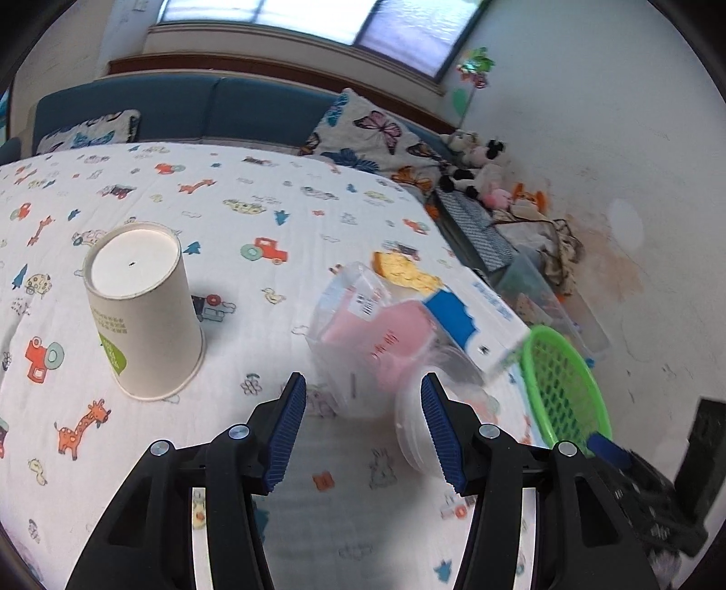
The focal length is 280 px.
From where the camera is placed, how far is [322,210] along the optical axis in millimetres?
330

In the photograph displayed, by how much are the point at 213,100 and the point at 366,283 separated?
1.125m

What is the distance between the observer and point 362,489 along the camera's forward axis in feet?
0.487

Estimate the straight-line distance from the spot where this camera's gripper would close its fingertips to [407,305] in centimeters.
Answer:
6.6

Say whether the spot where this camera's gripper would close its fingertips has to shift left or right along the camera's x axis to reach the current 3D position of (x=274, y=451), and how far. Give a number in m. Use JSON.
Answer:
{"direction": "left", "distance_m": 0.026}

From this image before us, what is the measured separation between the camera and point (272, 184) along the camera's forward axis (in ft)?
1.085

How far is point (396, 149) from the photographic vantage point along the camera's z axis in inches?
39.49

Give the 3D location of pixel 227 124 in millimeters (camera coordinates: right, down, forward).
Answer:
(-527, -721, 825)

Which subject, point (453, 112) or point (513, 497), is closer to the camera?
point (513, 497)

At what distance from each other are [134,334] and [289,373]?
108mm

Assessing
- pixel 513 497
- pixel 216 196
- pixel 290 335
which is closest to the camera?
pixel 513 497

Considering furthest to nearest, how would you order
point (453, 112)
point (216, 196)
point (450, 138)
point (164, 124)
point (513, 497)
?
point (453, 112) → point (450, 138) → point (164, 124) → point (216, 196) → point (513, 497)

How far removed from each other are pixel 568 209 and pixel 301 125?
44.15 inches

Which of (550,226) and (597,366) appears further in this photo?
(550,226)

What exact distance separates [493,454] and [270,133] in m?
1.188

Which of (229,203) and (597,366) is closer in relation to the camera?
(229,203)

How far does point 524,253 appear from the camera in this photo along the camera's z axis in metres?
0.761

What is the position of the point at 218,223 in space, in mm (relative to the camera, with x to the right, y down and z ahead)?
(-144, -86, 245)

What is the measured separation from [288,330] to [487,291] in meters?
0.143

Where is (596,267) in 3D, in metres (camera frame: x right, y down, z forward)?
(0.860, -0.152, 0.747)

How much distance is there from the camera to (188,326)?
5.17 inches

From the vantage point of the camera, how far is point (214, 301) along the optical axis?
19.1cm

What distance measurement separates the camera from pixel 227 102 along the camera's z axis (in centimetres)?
76.6

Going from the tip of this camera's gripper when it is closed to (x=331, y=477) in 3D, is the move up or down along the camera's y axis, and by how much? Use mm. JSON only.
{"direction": "down", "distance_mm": 67}

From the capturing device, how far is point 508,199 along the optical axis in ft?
3.328

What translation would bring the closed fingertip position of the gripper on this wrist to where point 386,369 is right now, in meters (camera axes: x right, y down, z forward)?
(0.016, 0.003, 0.040)

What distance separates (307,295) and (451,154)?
1.310 metres
